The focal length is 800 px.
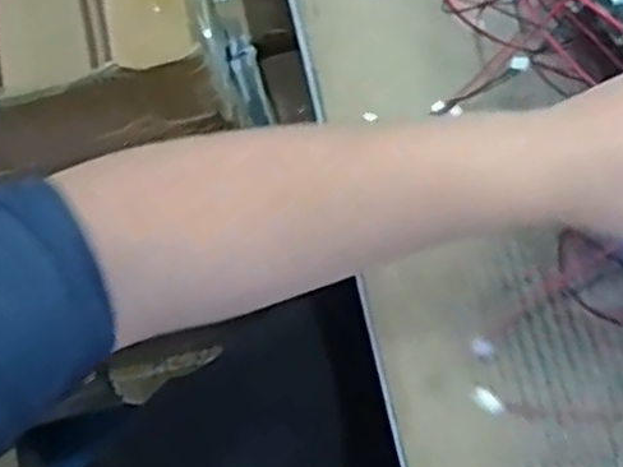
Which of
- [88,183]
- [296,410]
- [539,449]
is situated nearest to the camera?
[88,183]

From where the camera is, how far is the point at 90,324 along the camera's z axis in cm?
33.9

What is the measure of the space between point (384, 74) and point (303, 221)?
0.197m

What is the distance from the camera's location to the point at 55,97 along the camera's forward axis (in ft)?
1.745

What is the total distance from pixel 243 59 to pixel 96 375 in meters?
0.405

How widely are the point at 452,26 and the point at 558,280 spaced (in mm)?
187

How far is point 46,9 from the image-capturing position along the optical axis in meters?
0.692

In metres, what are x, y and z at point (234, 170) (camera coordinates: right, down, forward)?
(-0.036, -0.029, 0.367)

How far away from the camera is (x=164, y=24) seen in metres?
0.599

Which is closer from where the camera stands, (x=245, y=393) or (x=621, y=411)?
(x=621, y=411)

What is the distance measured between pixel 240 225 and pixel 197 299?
43mm

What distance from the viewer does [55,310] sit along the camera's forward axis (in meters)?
0.324

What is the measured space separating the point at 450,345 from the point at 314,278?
0.338 ft

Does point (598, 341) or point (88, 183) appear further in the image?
point (598, 341)

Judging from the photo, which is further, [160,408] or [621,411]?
[160,408]

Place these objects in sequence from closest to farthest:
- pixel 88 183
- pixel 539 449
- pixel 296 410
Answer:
pixel 88 183
pixel 539 449
pixel 296 410

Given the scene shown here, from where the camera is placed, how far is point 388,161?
362 mm

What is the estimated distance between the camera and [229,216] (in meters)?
0.375

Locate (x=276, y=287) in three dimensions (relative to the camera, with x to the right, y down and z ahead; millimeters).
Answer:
(-17, 26, 392)

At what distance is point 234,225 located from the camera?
1.236ft

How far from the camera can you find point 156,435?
64.8cm

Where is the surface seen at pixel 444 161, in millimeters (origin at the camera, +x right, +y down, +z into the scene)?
(60, -33, 356)

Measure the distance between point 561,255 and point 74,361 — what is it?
27.6 cm
